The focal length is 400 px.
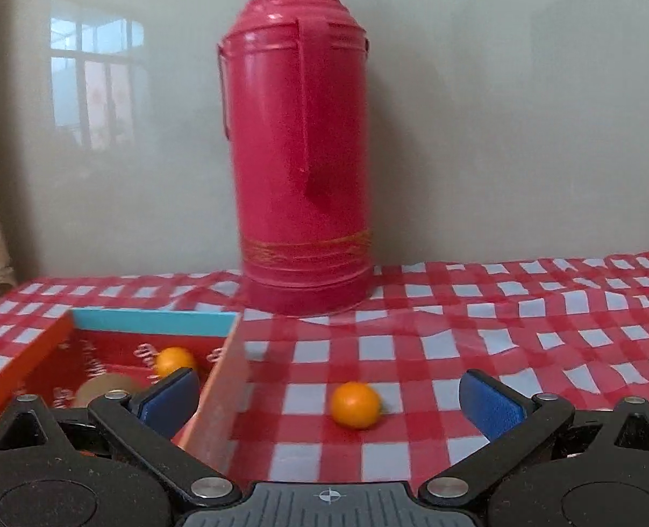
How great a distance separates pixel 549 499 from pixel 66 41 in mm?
700

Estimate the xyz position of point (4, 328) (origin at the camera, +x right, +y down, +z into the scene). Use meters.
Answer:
(-0.404, 0.078, 0.382)

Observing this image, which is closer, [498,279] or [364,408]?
[364,408]

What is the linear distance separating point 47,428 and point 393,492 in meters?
0.073

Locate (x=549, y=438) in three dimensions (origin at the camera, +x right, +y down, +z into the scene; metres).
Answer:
(0.049, 0.038, 0.072)

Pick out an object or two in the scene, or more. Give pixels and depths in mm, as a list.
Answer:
- flask (304,141): 336 mm
- table (546,334): 334 mm
- wall (546,119): 460 mm
- open box (223,388): 240 mm

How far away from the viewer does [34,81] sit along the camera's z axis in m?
0.470

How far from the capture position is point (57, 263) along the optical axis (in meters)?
0.574

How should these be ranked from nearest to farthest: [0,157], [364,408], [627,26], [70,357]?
1. [364,408]
2. [70,357]
3. [627,26]
4. [0,157]

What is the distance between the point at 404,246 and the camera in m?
0.531

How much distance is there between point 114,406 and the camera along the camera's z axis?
0.277ft

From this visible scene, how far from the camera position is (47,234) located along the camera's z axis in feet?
1.829

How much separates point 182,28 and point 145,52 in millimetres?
61

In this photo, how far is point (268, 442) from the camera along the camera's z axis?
246 millimetres

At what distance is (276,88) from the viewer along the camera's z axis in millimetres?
327

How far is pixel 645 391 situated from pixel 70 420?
363 mm

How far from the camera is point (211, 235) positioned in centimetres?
54.4
